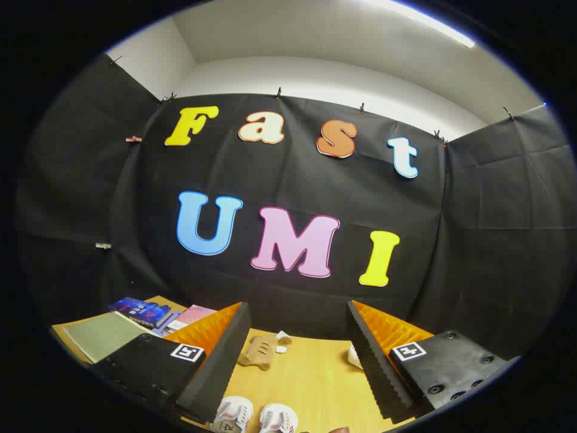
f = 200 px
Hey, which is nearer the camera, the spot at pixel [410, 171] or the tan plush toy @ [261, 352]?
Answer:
The tan plush toy @ [261, 352]
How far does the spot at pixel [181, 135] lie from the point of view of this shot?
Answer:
Around 937 mm
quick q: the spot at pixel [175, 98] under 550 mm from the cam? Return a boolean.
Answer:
False
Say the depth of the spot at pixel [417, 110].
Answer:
Around 928 mm
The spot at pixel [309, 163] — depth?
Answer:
Around 871 mm
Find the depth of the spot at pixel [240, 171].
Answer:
Around 886 mm
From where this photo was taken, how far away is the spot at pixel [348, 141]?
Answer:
Around 876 mm
